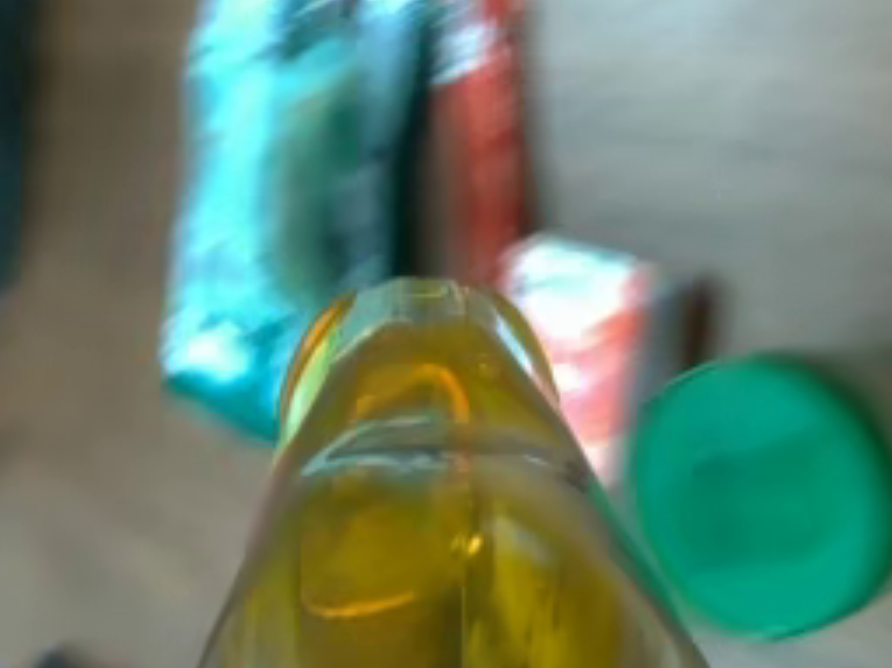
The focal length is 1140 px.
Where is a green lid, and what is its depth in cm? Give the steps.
Pixel: (767, 473)
Edge pixels: (727, 362), (814, 624)
Apparent size = sqrt((814 - 727)^2 + (624 - 362)^2) = 276 px
True size: about 6.1 cm
Depth = focal length * true size / apparent size = 1140 * 6.1 / 276 = 25.2 cm
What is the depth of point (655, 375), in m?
0.36
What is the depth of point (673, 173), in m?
0.36
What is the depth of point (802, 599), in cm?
25.1
